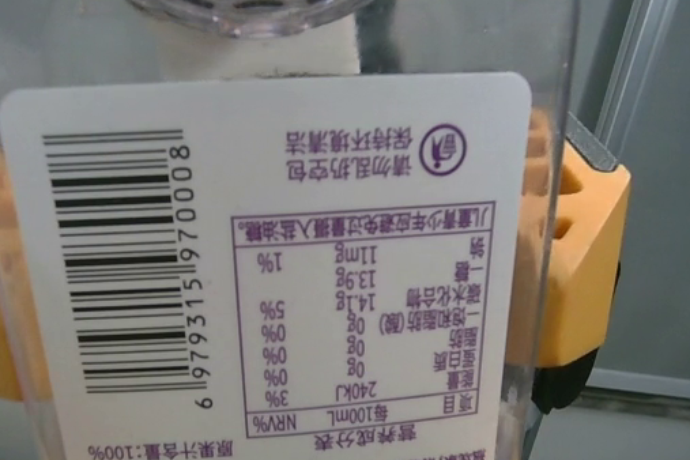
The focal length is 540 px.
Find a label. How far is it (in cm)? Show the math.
Pixel: (271, 260)
Endpoints: (47, 357), (504, 346)
Apparent span = √((504 - 47)² + (357 - 346)²) = 457 px
Physical span ≈ 5.0 cm
Depth = focal length × physical span / apparent span = 540 × 5.0 / 457 = 5.9 cm
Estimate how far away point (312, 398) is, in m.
0.061
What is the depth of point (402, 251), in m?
0.056
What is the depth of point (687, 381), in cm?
77.0
